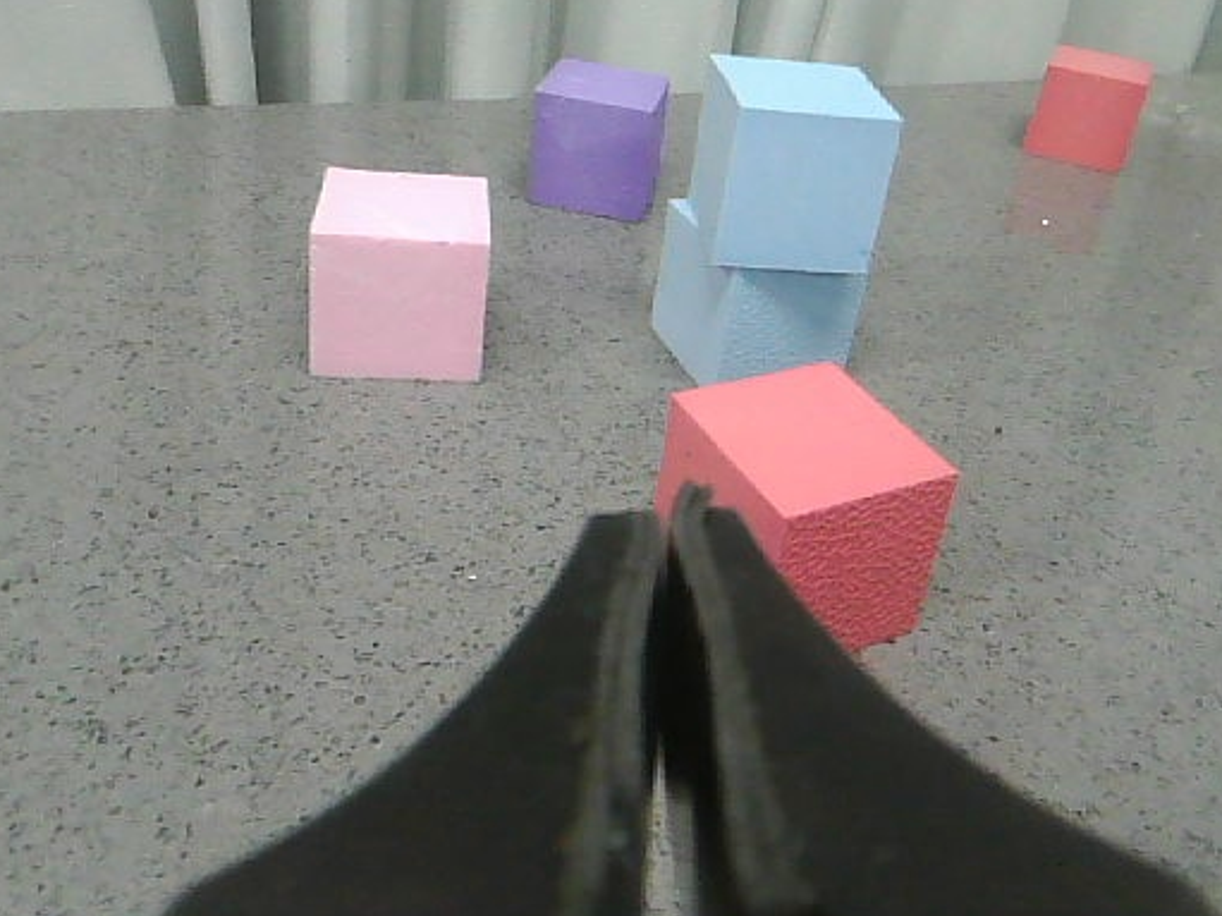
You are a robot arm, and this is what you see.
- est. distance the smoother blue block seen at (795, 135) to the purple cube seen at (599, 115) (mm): 186
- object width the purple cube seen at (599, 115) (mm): 63
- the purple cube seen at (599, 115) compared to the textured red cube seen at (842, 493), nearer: textured red cube
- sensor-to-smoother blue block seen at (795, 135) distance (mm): 401
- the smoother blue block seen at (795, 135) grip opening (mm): 72
